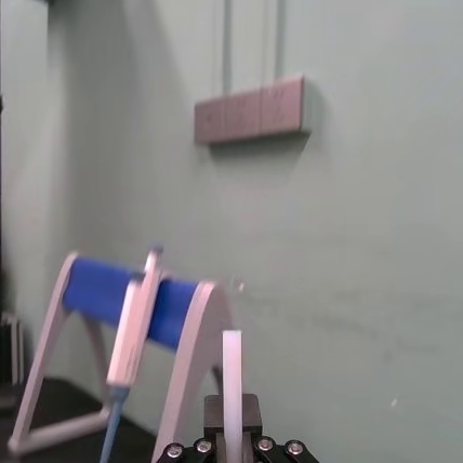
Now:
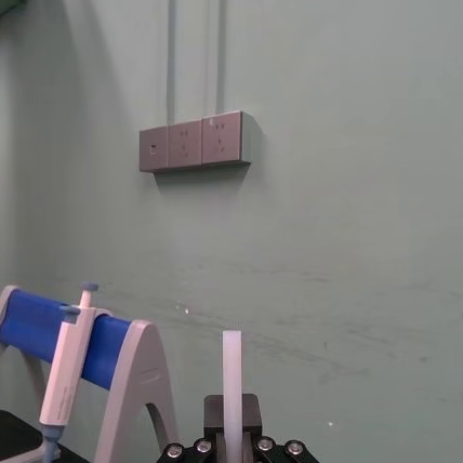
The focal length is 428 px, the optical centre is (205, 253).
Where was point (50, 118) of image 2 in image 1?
[104, 96]
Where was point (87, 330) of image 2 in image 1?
[152, 292]
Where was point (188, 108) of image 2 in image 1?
[245, 78]
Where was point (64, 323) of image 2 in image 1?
[130, 285]
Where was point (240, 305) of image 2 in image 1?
[298, 279]
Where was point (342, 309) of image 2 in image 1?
[408, 283]
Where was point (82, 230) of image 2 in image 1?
[136, 207]
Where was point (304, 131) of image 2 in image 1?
[370, 96]
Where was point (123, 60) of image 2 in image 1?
[178, 32]
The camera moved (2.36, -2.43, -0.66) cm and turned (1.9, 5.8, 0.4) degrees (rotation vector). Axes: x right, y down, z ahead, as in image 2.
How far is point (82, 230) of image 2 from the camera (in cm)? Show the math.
Match in image 1: (136, 207)
Lens distortion: small
Without the rotation = (136, 207) rotated by (-1.9, -5.8, -0.4) degrees = (91, 221)
Shift in x = 91 - 82 = 9 px, too small to triangulate
Estimated depth: about 109.1 cm
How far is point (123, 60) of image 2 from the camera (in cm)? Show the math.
Match in image 1: (178, 32)
Lens distortion: small
Without the rotation = (178, 32) rotated by (-1.9, -5.8, -0.4) degrees = (133, 48)
Shift in y = 48 - 60 = -12 px
Pixels from centre = 48 - 253 = -205 px
Depth = (focal length * move down - pixels from centre * move ahead) / shift = (428 * (-2.43) - (-205) * (-0.66)) / (-12) = (-1040.04 - 135.3) / (-12) = -1175.34 / (-12) = 97.9 cm
